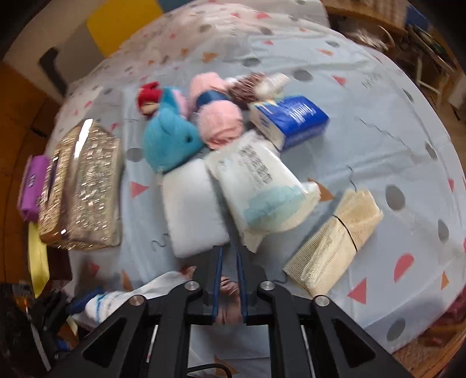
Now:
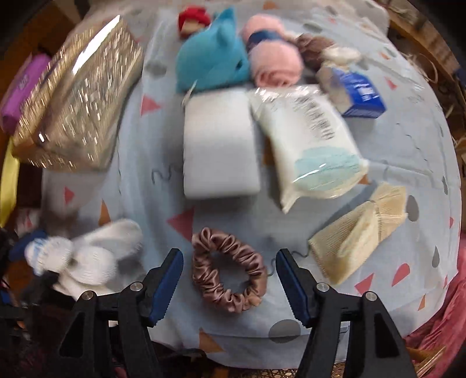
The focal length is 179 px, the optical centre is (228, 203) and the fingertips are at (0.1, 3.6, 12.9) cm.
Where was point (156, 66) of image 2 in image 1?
[134, 151]
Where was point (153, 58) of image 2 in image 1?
[129, 145]
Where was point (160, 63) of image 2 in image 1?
[136, 148]
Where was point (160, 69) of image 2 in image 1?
[137, 154]
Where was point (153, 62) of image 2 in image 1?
[131, 148]
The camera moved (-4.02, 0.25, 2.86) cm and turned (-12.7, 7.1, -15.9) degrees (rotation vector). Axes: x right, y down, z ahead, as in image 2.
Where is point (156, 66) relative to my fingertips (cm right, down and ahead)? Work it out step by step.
Same point in image 1: (134, 151)
Lens distortion: too large to triangulate
Depth by eye ~ 13.5 cm
Right of the camera ~ -7.5 cm
Down from the camera ~ -14.4 cm
Offset = (right, down, depth) - fingertips = (-7.5, -14.4, 13.5) - (0.1, 3.6, 12.9) = (-7.6, -18.0, 0.6) cm
Between the fingers? no
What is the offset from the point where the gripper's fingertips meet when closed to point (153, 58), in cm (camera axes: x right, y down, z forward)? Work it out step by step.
Same point in image 1: (129, 145)
Lens distortion: too large to triangulate
Depth by eye ~ 13.6 cm
Right of the camera ~ -8.4 cm
Down from the camera ~ -16.0 cm
Offset = (right, down, depth) - fingertips = (-8.4, -16.0, 13.6) - (0.1, 3.6, 12.9) = (-8.5, -19.6, 0.7) cm
Between the fingers? no
